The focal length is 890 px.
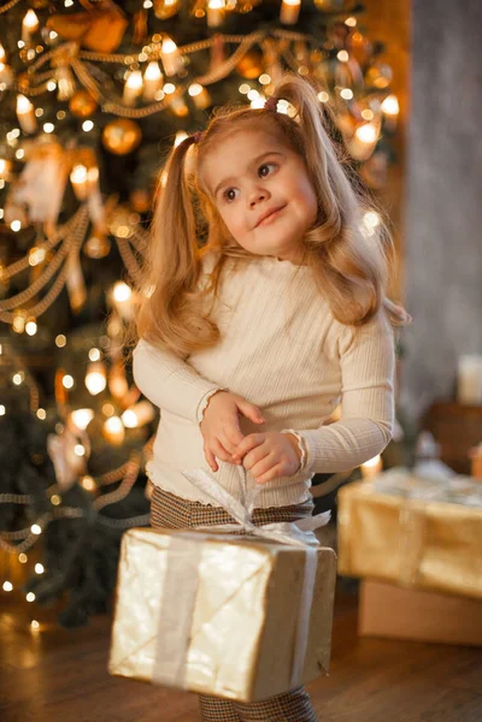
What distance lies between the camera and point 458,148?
11.3 feet

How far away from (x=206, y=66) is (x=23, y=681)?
5.27 ft

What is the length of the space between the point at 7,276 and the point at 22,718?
3.75 feet

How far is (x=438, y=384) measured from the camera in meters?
3.39

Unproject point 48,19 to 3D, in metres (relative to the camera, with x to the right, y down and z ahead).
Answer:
(-0.47, -0.83, 2.17)

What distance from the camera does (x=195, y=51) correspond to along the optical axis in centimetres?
239

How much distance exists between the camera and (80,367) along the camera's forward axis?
2.45 m

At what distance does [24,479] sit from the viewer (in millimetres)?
2406

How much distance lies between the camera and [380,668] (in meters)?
2.15

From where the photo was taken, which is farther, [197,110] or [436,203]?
[436,203]

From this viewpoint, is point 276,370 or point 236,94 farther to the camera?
point 236,94

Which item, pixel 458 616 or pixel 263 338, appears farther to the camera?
pixel 458 616

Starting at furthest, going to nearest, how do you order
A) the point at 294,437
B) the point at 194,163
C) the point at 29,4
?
the point at 29,4, the point at 194,163, the point at 294,437

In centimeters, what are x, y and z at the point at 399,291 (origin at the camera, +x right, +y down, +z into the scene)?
(55, -24, 310)

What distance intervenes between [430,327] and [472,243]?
1.70 feet

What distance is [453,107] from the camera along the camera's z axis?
338 centimetres

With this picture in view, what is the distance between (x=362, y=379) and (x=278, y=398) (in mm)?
114

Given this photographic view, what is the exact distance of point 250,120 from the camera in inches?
48.1

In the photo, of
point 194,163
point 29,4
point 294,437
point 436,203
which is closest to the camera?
point 294,437

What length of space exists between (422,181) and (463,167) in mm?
396

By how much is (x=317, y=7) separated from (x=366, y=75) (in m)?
0.40

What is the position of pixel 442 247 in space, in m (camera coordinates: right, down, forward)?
(0.76, -0.43, 3.37)

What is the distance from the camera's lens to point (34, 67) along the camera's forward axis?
2217 millimetres
